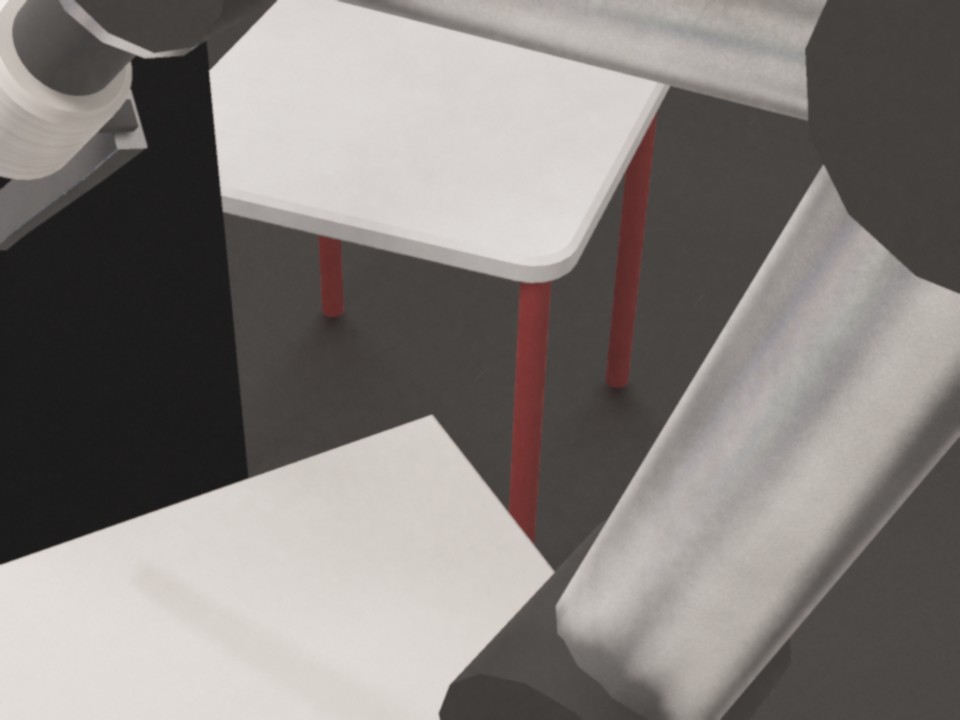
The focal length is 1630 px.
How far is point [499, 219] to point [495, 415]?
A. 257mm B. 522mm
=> B
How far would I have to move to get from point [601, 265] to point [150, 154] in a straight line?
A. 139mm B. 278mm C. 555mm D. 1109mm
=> D
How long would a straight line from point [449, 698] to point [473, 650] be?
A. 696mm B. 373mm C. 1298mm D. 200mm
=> D
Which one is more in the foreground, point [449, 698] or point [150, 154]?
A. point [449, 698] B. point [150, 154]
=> A
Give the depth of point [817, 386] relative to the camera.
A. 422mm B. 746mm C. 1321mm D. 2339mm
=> A
